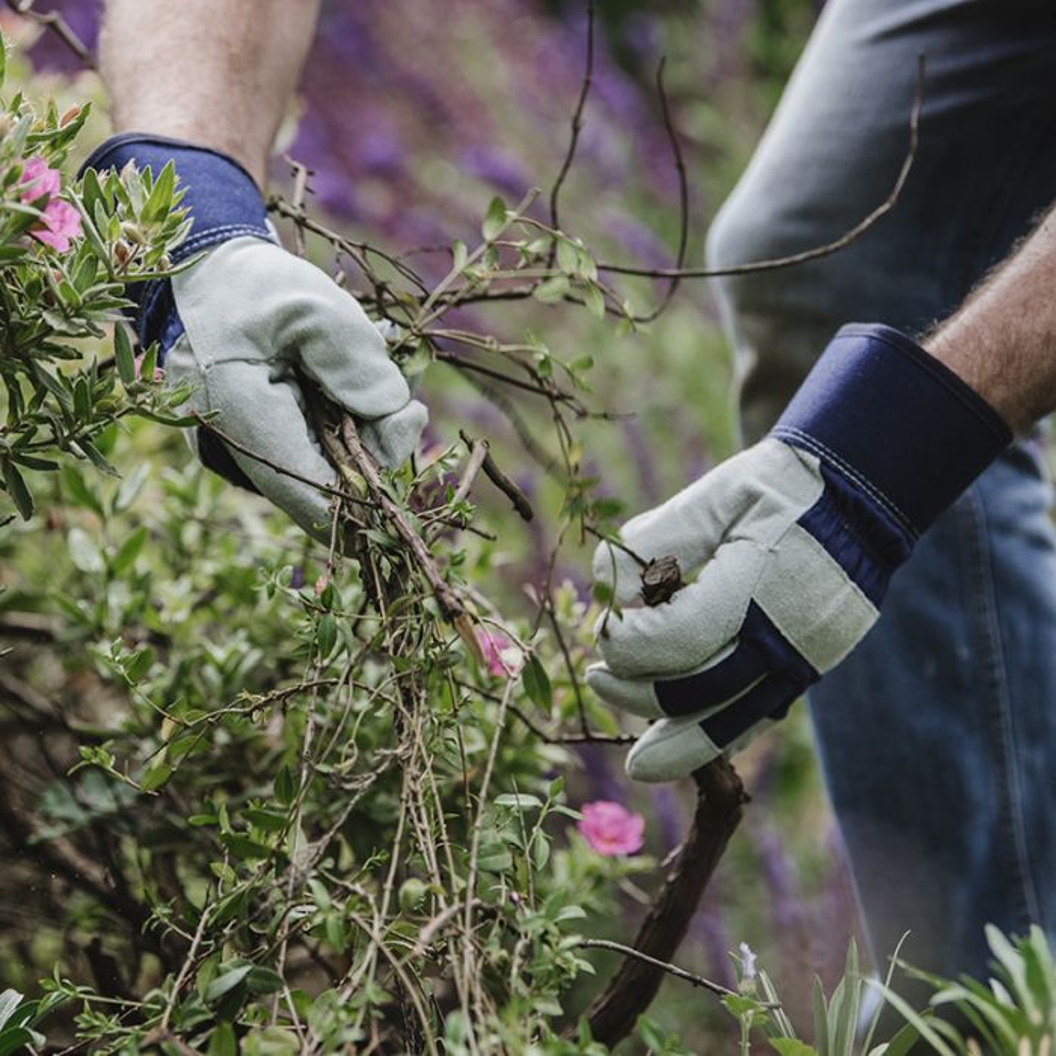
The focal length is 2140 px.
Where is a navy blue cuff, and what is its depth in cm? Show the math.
Location: (893, 423)
Opposite edges: (812, 371), (978, 474)
Size in the image = √((978 − 812)² + (474 − 371)²) = 195 px
Real size ≈ 9.3 cm
Distance from the camera = focal length × real size ÷ size in the image = 2140 × 9.3 ÷ 195 = 102.1 cm
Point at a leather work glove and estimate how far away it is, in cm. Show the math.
Location: (786, 551)
Opposite edges: (628, 773), (940, 365)
Size in the image = √((940 − 628)² + (773 − 365)²) = 514 px
Real size ≈ 24.3 cm
Distance from the camera = focal length × real size ÷ size in the image = 2140 × 24.3 ÷ 514 = 101.2 cm
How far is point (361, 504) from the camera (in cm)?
88.5
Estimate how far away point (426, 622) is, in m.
0.866
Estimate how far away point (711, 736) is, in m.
1.003
